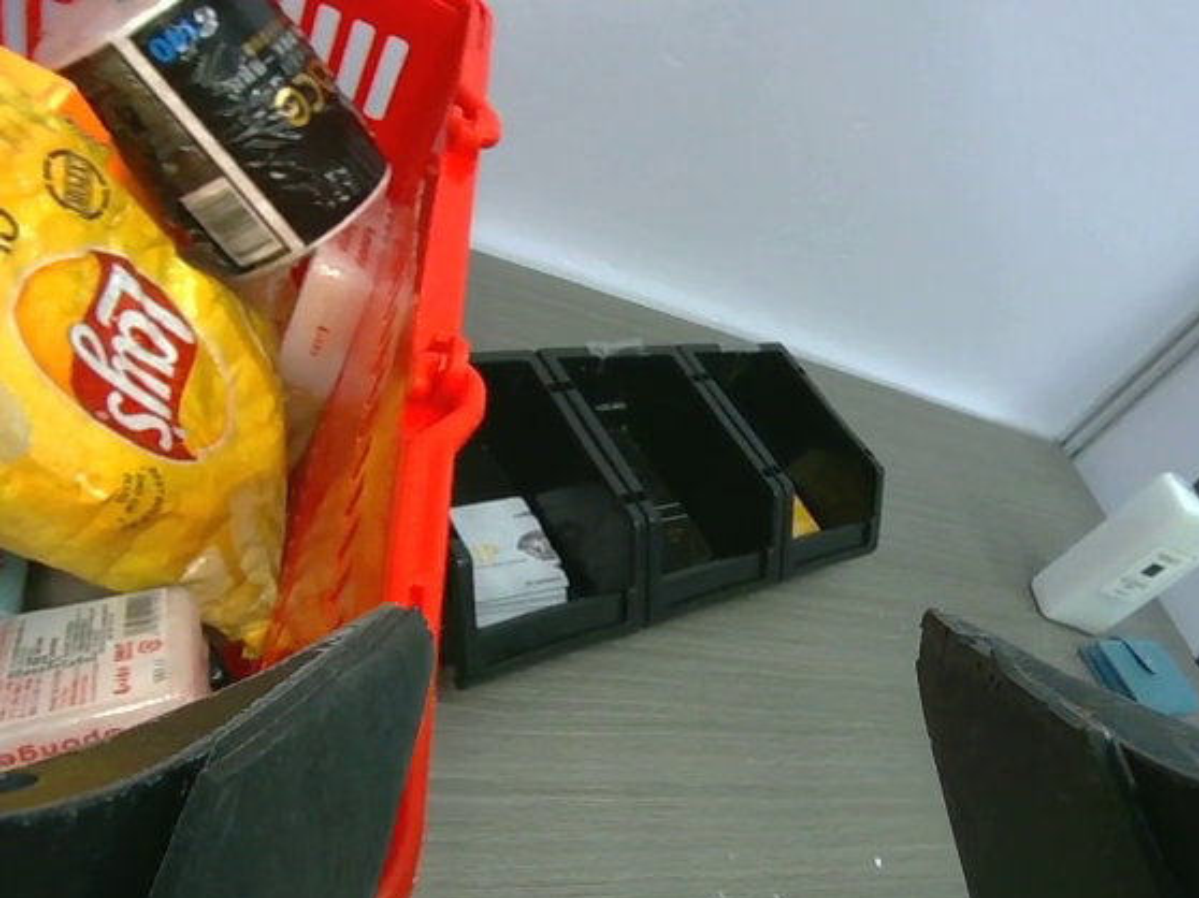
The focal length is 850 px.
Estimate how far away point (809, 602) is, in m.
0.615
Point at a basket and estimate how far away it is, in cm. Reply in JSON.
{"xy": [413, 59], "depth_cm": 41.0}
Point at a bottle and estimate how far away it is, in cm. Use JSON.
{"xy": [1176, 525], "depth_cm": 67.3}
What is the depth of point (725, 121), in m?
0.701
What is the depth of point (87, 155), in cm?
30.6
